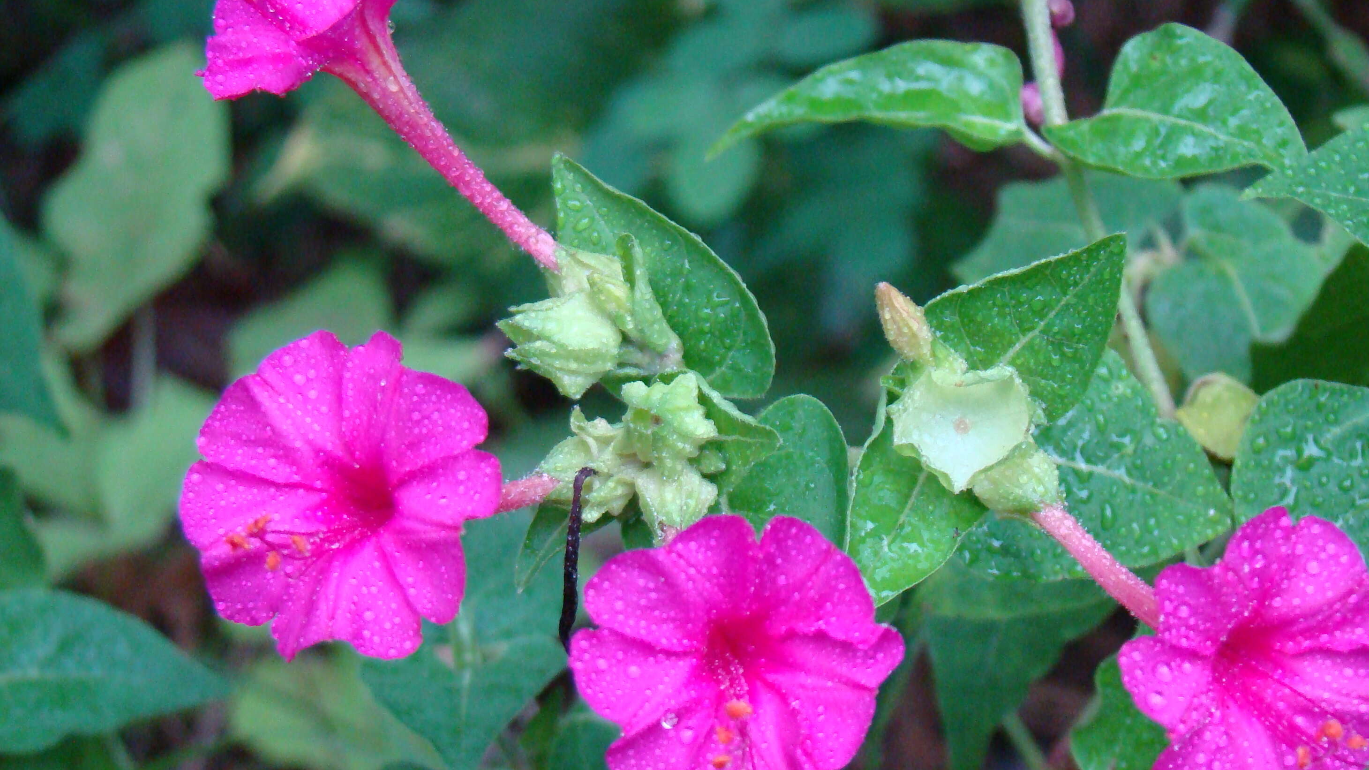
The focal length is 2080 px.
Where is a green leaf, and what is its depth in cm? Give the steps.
Location: (906, 94)
Opposite edges: (713, 146), (1019, 85)
Apparent span = sqrt((1019 - 713)^2 + (146 - 85)^2) = 312 px
True span ≈ 2.7 cm
Depth = focal length * true span / apparent span = 2080 * 2.7 / 312 = 18.0 cm
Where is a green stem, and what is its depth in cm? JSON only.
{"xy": [1081, 185], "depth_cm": 18.5}
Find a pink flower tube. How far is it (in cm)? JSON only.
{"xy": [342, 34], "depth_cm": 17.3}
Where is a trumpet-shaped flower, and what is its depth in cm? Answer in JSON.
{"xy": [1270, 674], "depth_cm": 15.8}
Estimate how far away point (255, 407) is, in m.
0.163
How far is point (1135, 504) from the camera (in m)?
0.166
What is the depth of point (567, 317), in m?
0.163
